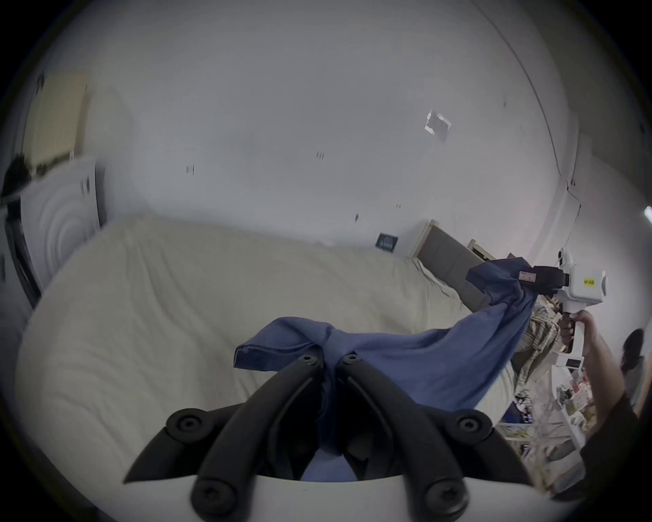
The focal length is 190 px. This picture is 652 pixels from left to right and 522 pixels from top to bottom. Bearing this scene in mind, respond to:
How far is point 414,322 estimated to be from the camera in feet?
2.292

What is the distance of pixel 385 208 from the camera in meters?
1.154

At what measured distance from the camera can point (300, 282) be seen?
2.315 feet

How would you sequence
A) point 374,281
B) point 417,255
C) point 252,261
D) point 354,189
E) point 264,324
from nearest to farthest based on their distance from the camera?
point 264,324, point 252,261, point 374,281, point 354,189, point 417,255

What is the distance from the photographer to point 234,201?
2.919 feet

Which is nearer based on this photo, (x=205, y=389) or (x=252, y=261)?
(x=205, y=389)

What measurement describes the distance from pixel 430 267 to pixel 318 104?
1.235 m

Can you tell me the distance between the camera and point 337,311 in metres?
0.634

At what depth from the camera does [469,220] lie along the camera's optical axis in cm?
143.1

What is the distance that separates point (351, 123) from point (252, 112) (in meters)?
0.493

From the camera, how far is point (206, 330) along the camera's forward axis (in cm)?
40.3

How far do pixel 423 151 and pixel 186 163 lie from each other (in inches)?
52.87

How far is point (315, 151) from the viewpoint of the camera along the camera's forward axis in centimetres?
86.7

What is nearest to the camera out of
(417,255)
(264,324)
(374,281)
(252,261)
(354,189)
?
(264,324)

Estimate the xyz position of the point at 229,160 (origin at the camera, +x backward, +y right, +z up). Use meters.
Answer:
(-0.776, -0.465, 0.486)

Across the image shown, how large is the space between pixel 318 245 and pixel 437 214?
0.972 m

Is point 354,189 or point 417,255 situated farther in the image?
point 417,255

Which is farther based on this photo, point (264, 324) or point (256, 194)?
point (256, 194)

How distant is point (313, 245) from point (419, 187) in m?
0.810

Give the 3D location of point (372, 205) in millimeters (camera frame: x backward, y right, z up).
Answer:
(-1118, 278, 341)

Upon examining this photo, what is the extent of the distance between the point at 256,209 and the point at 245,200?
76 millimetres

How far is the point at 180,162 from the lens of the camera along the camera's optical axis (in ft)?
2.273

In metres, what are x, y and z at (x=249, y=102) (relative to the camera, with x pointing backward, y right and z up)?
(-0.645, -0.354, 0.734)
